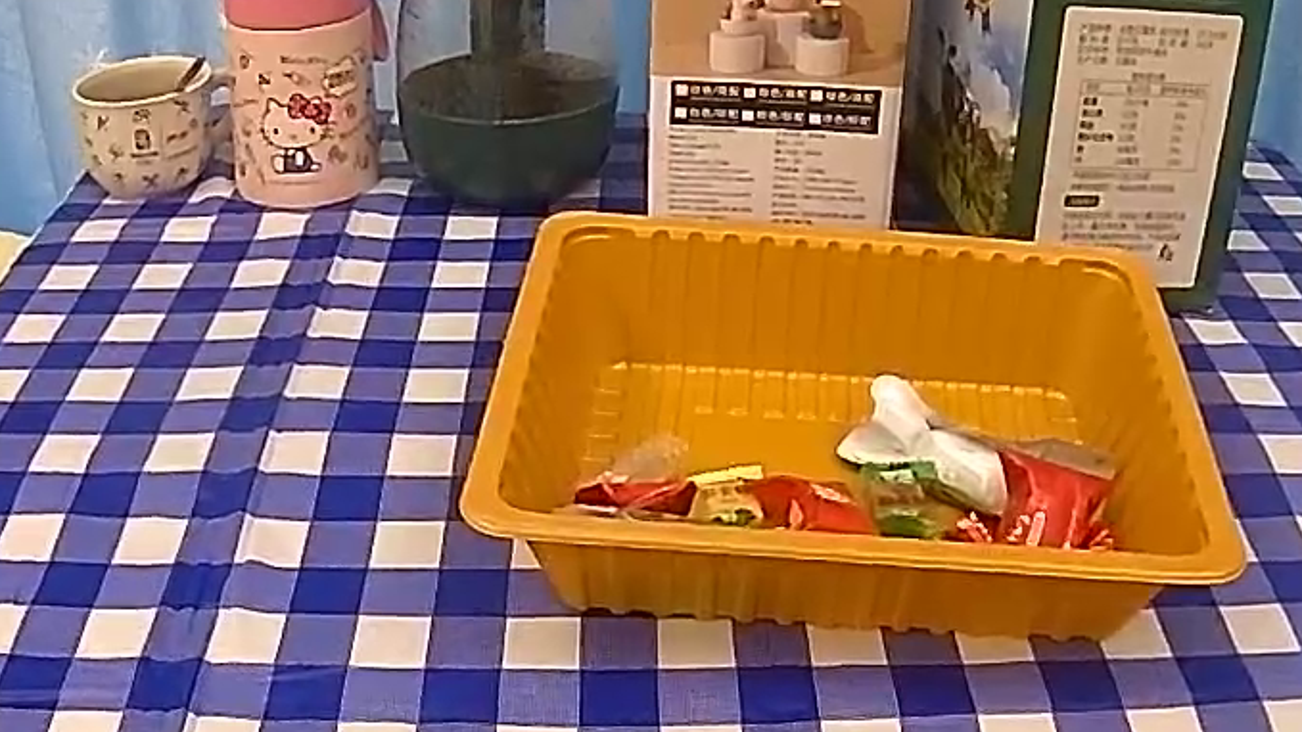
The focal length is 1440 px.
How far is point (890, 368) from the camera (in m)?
0.65
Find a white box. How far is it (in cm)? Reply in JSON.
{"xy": [785, 46], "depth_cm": 70.5}
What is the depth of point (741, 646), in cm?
51.6
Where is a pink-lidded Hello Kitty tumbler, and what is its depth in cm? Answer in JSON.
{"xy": [302, 77], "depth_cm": 73.5}
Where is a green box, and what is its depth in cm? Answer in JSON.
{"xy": [1101, 68], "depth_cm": 63.9}
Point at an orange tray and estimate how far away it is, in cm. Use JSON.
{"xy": [618, 353], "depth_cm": 64.2}
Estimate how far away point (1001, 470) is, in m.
0.57
